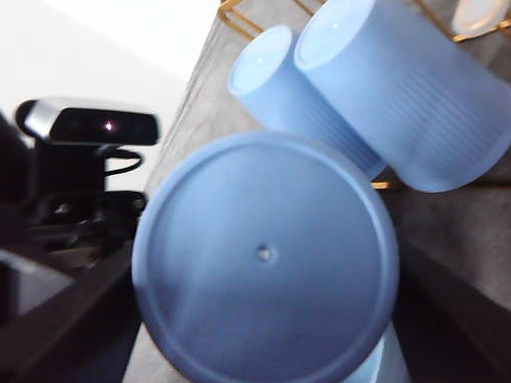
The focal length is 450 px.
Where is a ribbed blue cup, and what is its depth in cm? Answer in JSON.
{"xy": [430, 110], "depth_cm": 22.7}
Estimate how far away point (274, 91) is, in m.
0.274
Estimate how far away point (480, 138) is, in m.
0.237
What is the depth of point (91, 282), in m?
0.095
